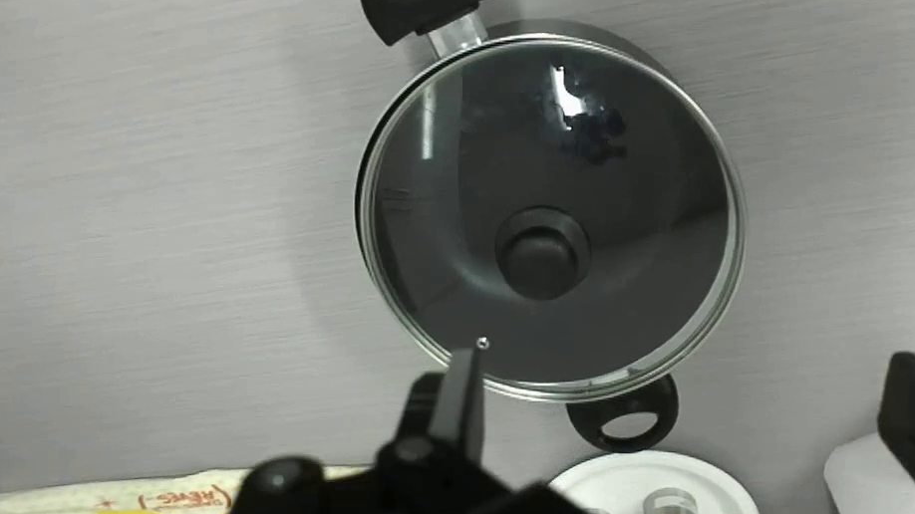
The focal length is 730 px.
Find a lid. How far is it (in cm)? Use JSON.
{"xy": [548, 193], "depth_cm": 45.5}
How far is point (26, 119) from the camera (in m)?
0.559
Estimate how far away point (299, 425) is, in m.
0.696
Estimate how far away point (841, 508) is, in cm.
64.1
